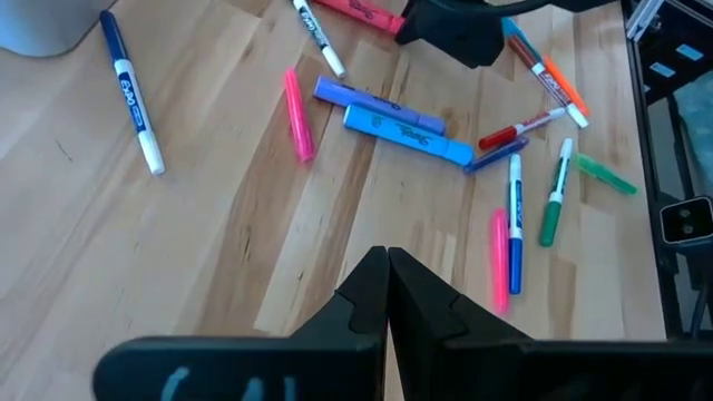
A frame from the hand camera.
* **spatial distance the surface at x=324, y=119 to the blue marker at x=406, y=129:** 6.9 centimeters
* **spatial distance the surface at x=445, y=25 to the surface at x=33, y=343:** 31.9 centimeters
* **spatial distance the surface at x=145, y=230 to the surface at x=693, y=125:** 294.4 centimeters
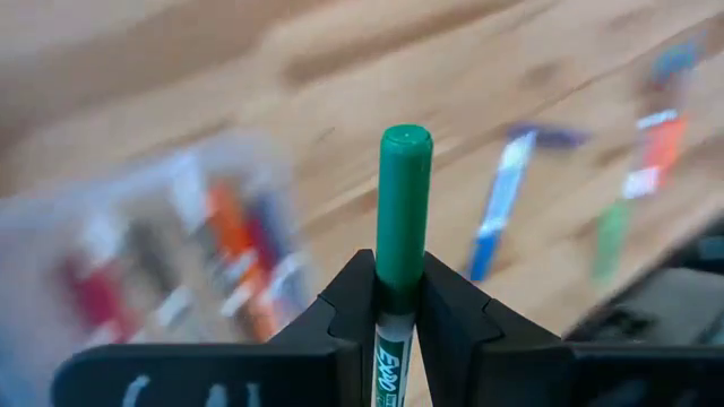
* **spatial distance the white barrel at x=395, y=322 to the green marker at x=404, y=193:** 3.4 centimeters
* **spatial distance the surface at x=373, y=130 to the surface at x=304, y=26:** 8.6 centimeters
* **spatial distance the surface at x=363, y=103 to the surface at x=29, y=346:** 25.9 centimeters
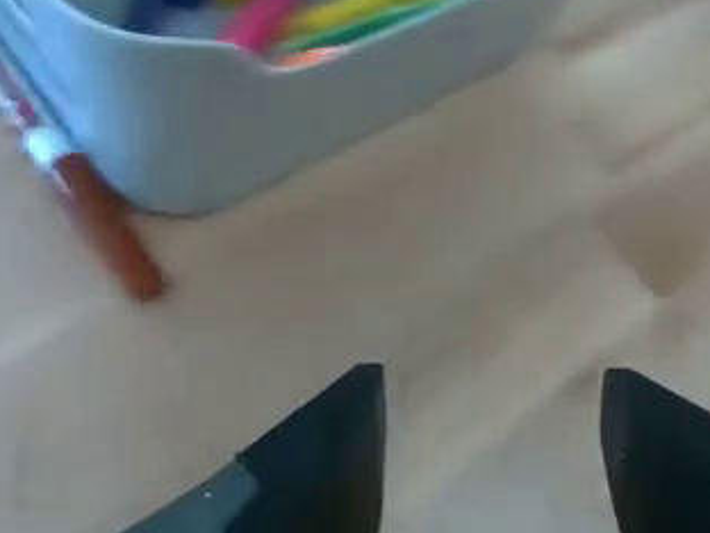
* **spatial distance the surface at x=14, y=376 to the red marker at x=89, y=222:** 4.6 centimeters
* **spatial distance the surface at x=417, y=28 to the surface at x=105, y=461:** 13.6 centimeters
* **spatial distance the surface at x=567, y=420 to the surface at x=442, y=431:** 3.9 centimeters
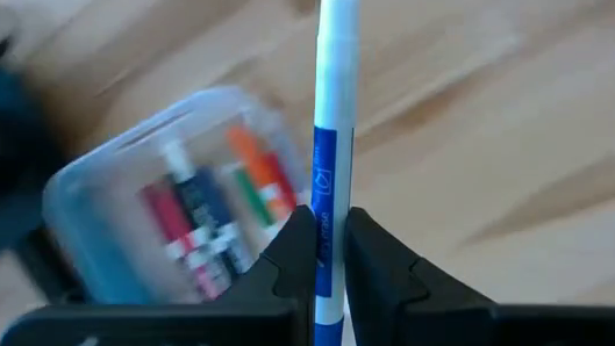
* **spatial distance the surface at x=384, y=144 to the surface at x=8, y=268:** 34.1 centimeters
* **spatial distance the surface at x=488, y=232 to the surface at x=558, y=174:** 6.1 centimeters
* **spatial distance the surface at x=387, y=24 to the surface at x=135, y=301:** 28.0 centimeters
